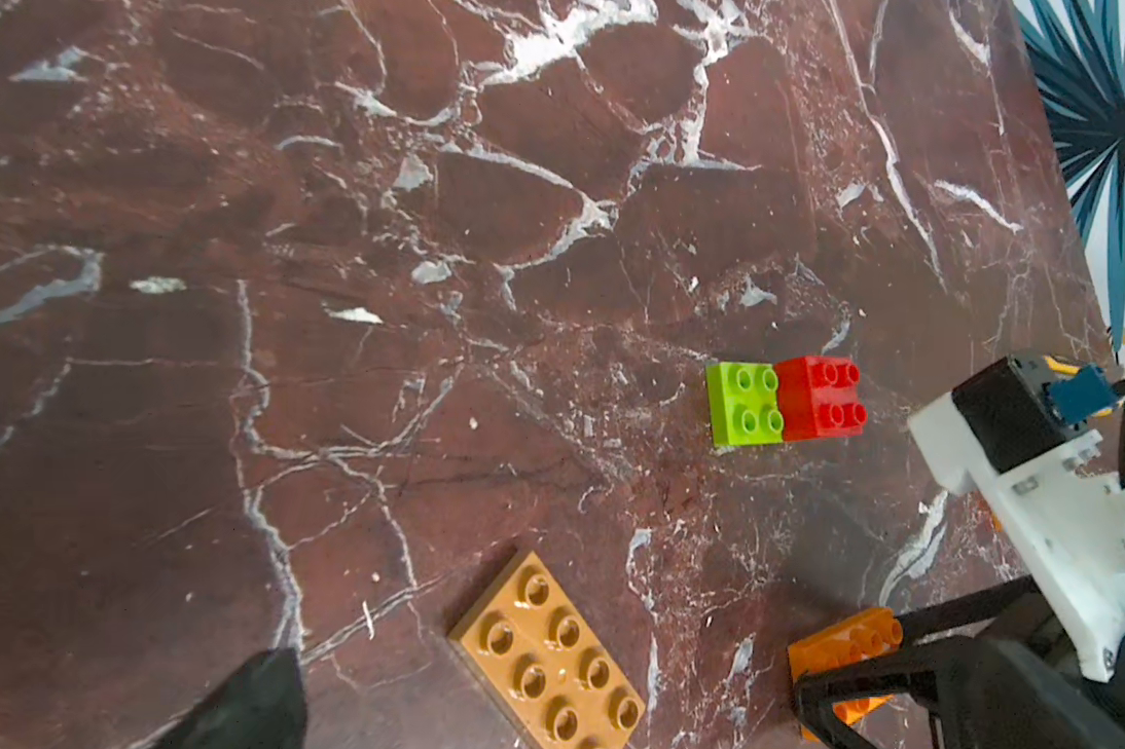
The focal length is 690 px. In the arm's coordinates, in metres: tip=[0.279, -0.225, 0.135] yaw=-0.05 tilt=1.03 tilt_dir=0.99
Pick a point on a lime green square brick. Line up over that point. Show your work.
Lime green square brick: at (744, 385)
Going straight down, the gripper lands at: (335, 620)
Error right in the picture ≈ 0.148 m
Error up in the picture ≈ 0.078 m
Picture right, in the arm's axes = (cos(yaw), sin(yaw)) = (cos(-0.05), sin(-0.05)) = (0.999, -0.050)
Picture up, in the arm's axes = (-sin(yaw), cos(yaw)) = (0.050, 0.999)
Move = error right * picture right + error up * picture up = 0.148 * (0.999, -0.050) + 0.078 * (0.050, 0.999) = (0.152, 0.071) m
New position = tip + move = (0.279, -0.225) + (0.152, 0.071) = (0.431, -0.154) m
Distance to move = sqrt(0.152^2 + 0.071^2) = 0.168 m
Lined up before the move (within 0.02 m)? 0.168 >= 0.02, so no
